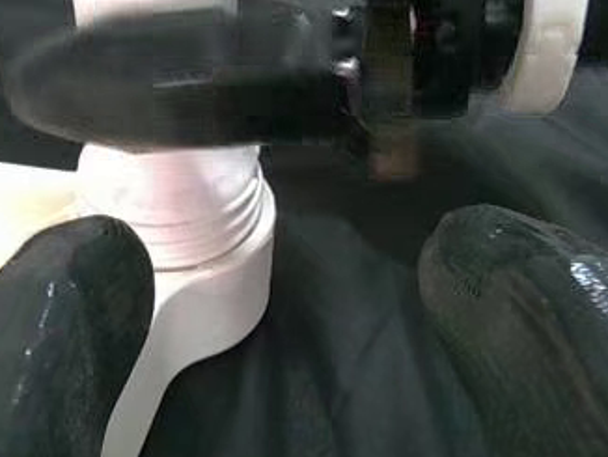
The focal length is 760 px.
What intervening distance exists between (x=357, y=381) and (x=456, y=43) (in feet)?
0.34

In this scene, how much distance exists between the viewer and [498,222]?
8.9 centimetres

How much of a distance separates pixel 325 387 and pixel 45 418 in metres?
0.15

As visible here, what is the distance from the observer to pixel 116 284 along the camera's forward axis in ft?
0.28

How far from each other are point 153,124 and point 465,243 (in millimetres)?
69

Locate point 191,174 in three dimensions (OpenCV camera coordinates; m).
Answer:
(-0.026, -0.013, 0.173)

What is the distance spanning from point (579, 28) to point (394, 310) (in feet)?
0.36

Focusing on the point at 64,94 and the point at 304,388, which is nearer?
the point at 64,94

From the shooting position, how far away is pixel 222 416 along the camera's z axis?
0.20m

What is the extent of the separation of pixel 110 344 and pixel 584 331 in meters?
0.05

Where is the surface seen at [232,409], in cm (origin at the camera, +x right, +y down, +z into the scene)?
(-1.9, 4.7, 20.1)

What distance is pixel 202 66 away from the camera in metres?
0.13

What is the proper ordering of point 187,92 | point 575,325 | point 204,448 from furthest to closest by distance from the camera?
point 204,448, point 187,92, point 575,325

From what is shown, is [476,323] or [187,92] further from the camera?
[187,92]

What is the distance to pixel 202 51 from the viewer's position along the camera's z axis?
0.441ft

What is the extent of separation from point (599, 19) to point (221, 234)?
0.313 ft

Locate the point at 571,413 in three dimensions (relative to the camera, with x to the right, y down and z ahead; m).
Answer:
(0.023, 0.016, 0.068)

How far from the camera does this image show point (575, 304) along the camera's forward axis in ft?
0.24

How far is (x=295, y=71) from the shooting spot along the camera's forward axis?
13.5 cm

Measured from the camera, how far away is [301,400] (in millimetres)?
206

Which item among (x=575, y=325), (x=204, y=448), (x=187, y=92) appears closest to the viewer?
(x=575, y=325)

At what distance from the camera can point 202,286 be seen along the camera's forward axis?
190mm

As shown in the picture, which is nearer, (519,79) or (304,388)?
(519,79)
